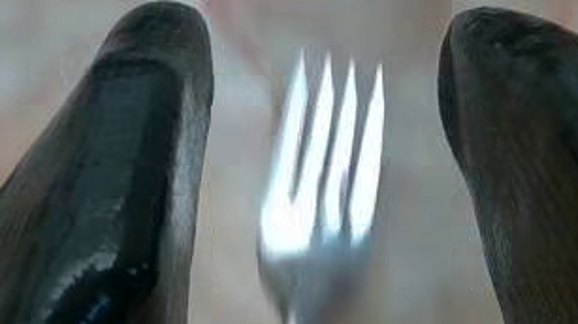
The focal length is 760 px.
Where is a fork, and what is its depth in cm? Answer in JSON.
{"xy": [317, 215], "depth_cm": 15.7}
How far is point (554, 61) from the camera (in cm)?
7.5
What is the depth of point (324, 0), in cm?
20.7
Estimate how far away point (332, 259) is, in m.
0.151
